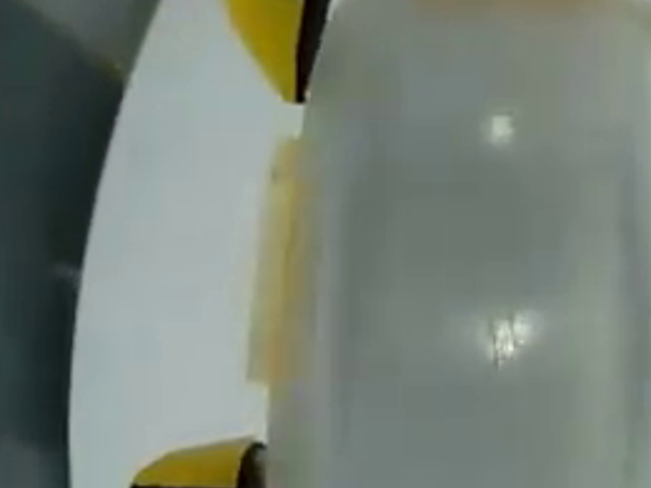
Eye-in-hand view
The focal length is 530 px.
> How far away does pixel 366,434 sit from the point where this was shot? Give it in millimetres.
146 millimetres
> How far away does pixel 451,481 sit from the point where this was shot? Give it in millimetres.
135 millimetres
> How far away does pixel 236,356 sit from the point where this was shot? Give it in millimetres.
205 millimetres
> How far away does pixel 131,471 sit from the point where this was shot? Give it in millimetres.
207 millimetres
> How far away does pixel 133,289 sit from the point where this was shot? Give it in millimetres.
227 millimetres
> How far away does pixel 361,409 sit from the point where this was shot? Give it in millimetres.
148 millimetres
